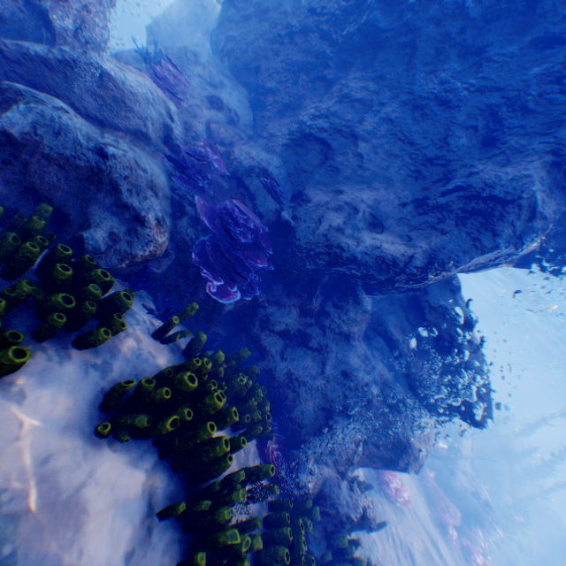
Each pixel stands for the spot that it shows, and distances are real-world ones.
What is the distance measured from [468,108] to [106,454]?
8.34m

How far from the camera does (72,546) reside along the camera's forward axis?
6.86ft

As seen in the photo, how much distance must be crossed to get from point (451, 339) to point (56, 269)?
7.11m

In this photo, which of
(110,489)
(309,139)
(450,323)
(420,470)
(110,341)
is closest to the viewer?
(110,489)

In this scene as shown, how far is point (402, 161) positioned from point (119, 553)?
7617 millimetres

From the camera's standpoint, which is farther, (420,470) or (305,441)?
(420,470)

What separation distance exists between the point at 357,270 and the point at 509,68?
5.05 m

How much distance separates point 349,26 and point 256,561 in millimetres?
10556

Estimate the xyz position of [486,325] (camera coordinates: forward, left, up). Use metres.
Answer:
(57.59, -41.49, -8.73)

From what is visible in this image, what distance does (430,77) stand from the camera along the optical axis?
620 centimetres

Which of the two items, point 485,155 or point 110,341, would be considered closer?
point 110,341

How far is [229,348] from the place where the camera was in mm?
6285

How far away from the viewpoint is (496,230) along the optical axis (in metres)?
5.19

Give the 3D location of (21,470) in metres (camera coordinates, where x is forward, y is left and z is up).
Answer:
(2.09, 1.93, -1.39)

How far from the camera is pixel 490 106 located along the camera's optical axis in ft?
19.1

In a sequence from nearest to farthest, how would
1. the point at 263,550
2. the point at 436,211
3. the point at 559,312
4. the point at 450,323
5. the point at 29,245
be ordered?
the point at 29,245, the point at 263,550, the point at 436,211, the point at 450,323, the point at 559,312

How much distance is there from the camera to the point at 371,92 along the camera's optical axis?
6711mm

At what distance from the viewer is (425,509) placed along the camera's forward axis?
12.4 meters

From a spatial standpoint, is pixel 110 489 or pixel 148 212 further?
pixel 148 212

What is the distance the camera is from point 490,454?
22594 millimetres

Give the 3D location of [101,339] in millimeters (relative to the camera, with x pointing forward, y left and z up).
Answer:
(2781, 1786, -552)

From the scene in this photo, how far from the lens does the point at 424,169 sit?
6.29 metres

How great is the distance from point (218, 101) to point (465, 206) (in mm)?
7178
